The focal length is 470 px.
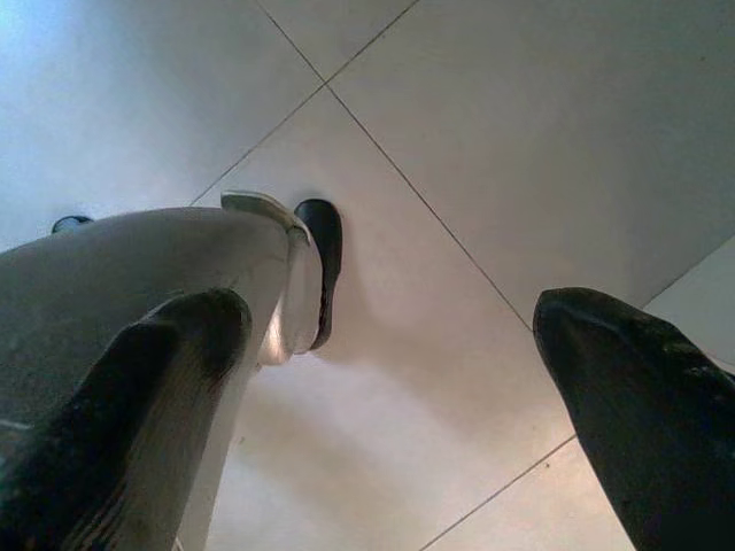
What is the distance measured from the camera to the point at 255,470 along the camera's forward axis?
2.142ft

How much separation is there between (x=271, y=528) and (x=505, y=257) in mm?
502

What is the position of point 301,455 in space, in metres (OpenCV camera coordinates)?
(-0.092, 0.257, 0.649)

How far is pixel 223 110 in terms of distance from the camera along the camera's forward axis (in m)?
0.577

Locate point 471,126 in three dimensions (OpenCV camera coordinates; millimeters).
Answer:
(127, -176, 571)

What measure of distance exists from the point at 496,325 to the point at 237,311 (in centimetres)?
55.2

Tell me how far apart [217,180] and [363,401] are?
13.71 inches

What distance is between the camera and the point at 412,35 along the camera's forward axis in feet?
1.824

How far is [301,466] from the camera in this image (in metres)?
0.651

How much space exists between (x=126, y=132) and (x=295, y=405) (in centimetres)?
41.6

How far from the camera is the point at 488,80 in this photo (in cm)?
56.1

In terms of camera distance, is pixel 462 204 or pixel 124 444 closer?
pixel 124 444

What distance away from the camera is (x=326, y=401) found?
63.6 cm

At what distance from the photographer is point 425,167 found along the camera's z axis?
58.2 cm

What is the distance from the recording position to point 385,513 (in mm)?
659

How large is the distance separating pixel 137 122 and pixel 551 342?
0.618 m

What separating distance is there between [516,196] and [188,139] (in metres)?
0.417

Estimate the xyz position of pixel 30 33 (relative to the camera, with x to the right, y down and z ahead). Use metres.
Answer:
(-0.413, -0.290, 0.571)

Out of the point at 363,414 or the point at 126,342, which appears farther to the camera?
the point at 363,414

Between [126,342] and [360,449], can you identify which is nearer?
[126,342]

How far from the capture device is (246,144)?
58.3 centimetres
